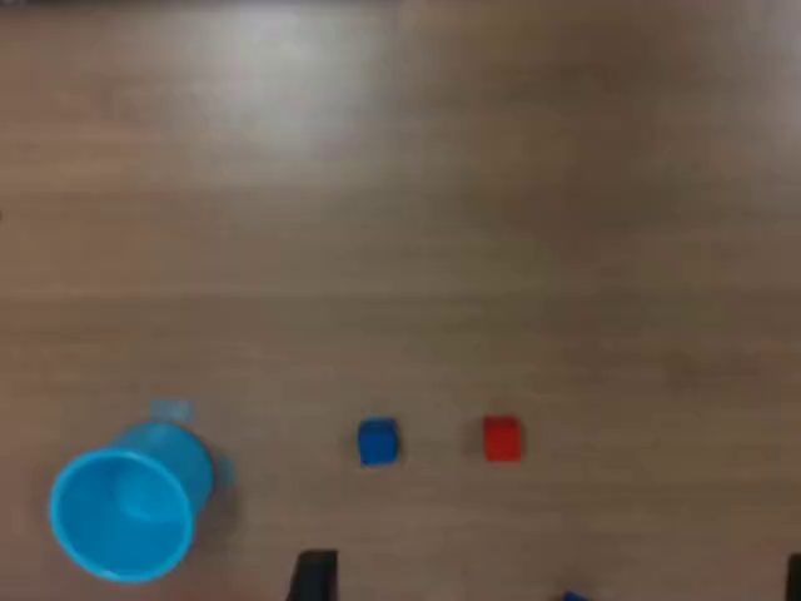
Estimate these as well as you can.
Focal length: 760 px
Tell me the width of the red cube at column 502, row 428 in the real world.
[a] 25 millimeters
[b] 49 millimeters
[a] 25 millimeters
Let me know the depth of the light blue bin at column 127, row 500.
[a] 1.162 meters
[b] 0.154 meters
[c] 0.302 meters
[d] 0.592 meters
[d] 0.592 meters
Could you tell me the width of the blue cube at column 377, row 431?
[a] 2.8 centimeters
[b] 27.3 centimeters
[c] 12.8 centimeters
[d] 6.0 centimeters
[a] 2.8 centimeters
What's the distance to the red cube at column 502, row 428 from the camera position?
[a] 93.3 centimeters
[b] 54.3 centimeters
[b] 54.3 centimeters
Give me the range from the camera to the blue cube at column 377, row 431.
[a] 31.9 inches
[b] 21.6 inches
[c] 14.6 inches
[b] 21.6 inches
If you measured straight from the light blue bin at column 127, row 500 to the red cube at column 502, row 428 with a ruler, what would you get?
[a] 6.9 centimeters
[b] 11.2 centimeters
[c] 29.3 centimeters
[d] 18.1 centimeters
[c] 29.3 centimeters
